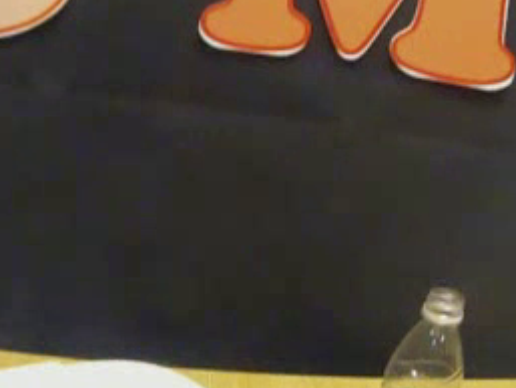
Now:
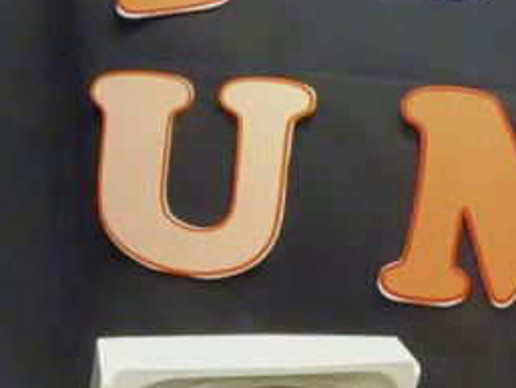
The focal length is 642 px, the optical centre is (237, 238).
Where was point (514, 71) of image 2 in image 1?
out of view
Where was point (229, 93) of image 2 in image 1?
out of view
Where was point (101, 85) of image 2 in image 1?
out of view
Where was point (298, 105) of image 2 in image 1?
out of view
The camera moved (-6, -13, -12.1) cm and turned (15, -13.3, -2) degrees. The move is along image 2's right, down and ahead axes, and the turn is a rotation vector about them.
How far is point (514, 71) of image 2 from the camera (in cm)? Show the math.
Same point in image 1: out of view, so can't triangulate
Depth ≈ 75.4 cm
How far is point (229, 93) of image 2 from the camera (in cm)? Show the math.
Same point in image 1: out of view, so can't triangulate
Depth ≈ 83.8 cm
